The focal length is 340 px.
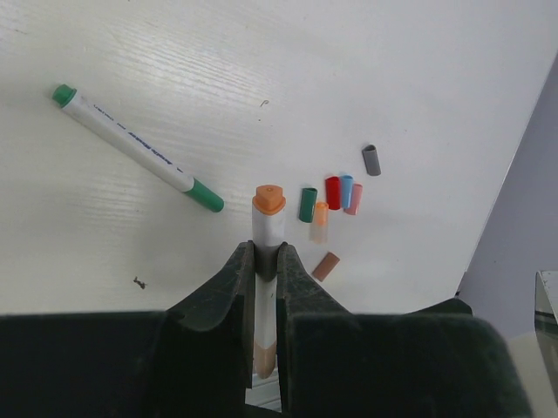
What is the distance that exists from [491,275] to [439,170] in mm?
296

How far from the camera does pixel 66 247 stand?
0.21 meters

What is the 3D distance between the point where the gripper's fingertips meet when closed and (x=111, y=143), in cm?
12.1

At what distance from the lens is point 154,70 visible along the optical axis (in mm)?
203

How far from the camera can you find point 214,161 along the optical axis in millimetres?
245

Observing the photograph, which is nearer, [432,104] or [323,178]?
[323,178]

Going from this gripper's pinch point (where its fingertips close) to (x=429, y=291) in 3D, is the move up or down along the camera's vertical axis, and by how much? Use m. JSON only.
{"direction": "down", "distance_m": 0.102}

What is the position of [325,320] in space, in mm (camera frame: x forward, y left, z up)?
(33, -4, -10)

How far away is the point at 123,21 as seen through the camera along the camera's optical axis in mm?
185

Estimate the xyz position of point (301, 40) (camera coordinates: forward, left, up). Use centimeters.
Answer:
(25.1, -1.5, 12.9)

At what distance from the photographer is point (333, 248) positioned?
0.35 meters

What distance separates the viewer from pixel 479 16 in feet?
1.19

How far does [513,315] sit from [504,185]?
8.75 inches

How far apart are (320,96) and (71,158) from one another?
185 mm

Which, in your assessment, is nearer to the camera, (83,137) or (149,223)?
(83,137)

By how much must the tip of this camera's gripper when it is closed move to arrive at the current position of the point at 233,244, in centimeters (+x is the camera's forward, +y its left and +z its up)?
(12.9, 3.4, -0.9)

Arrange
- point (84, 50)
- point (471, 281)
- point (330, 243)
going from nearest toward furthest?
point (84, 50) < point (330, 243) < point (471, 281)

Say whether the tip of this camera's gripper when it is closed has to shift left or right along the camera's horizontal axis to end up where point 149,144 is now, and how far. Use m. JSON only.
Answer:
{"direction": "left", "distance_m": 0.078}

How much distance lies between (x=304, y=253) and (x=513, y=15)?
1.245 feet

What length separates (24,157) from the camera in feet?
0.59

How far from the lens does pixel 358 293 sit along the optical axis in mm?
409

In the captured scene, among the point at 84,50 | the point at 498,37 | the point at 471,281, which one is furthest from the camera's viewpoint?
the point at 471,281

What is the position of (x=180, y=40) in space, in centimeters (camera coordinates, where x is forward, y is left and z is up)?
(20.5, 6.1, 10.5)

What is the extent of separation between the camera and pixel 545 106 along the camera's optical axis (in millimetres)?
550

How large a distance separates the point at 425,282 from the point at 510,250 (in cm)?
19.7

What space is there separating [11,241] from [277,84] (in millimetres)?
197

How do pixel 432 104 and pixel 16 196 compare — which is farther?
pixel 432 104
